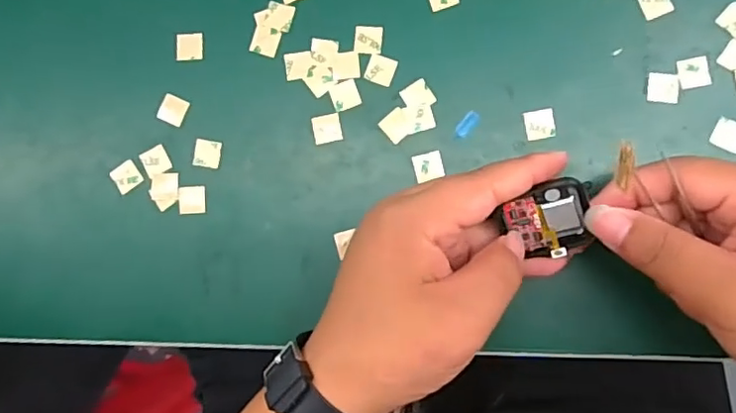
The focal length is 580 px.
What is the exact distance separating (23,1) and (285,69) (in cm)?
17.9

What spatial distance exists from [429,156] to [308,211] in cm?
7.3

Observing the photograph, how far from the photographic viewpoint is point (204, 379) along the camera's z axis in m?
0.470

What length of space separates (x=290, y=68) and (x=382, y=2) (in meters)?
0.064

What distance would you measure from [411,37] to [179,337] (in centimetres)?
21.4

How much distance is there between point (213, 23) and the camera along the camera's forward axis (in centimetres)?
33.4

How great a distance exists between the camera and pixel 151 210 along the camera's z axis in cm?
33.6

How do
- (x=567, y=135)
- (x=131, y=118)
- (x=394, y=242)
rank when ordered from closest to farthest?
(x=394, y=242), (x=567, y=135), (x=131, y=118)

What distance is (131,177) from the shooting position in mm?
338

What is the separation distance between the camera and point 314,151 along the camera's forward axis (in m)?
0.327

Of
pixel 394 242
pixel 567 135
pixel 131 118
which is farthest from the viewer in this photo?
pixel 131 118

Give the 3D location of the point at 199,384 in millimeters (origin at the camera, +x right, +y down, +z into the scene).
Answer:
(-133, 140, 470)

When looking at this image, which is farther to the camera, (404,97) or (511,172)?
(404,97)

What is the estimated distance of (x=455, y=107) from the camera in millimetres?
319

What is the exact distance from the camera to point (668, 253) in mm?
242

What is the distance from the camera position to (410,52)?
32.1 centimetres

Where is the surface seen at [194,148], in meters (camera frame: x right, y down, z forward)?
(-0.099, -0.034, 0.335)

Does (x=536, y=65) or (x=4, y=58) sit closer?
(x=536, y=65)

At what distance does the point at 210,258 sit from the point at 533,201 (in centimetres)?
17.9

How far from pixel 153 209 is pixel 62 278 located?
0.066 m

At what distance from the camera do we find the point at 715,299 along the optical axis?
0.762 ft

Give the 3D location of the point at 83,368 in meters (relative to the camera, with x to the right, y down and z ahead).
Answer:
(-0.303, 0.172, 0.637)

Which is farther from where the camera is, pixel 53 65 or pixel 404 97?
pixel 53 65
